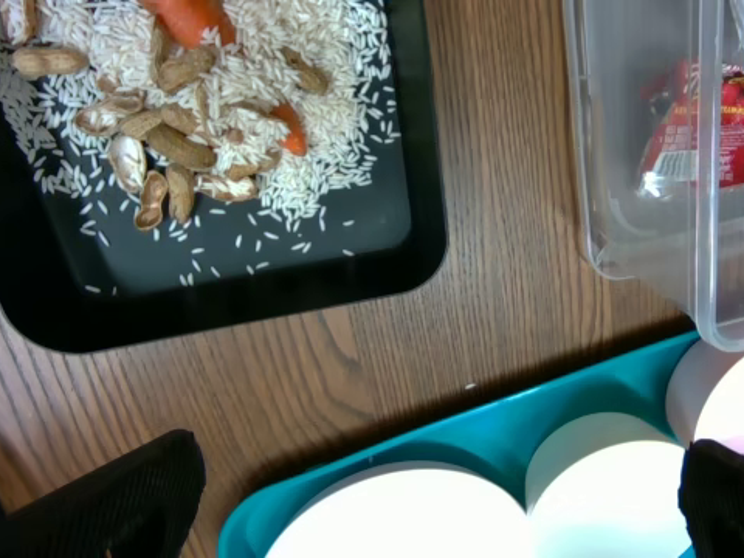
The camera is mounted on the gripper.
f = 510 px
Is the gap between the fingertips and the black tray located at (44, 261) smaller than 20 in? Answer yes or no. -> yes
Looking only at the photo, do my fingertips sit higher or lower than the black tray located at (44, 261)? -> lower
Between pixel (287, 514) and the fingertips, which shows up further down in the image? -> pixel (287, 514)
